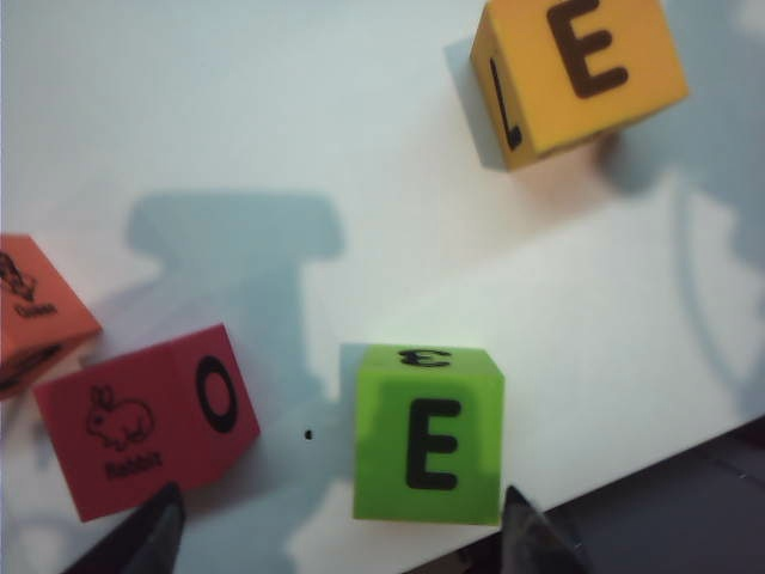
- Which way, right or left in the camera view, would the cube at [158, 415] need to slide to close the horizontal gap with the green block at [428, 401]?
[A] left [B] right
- [B]
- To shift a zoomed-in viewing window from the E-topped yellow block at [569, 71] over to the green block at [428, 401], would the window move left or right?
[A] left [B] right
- [A]
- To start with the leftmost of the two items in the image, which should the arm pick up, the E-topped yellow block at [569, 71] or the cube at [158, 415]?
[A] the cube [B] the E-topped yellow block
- [A]
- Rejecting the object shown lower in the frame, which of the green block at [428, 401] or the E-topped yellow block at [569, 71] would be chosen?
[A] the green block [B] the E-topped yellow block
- [B]
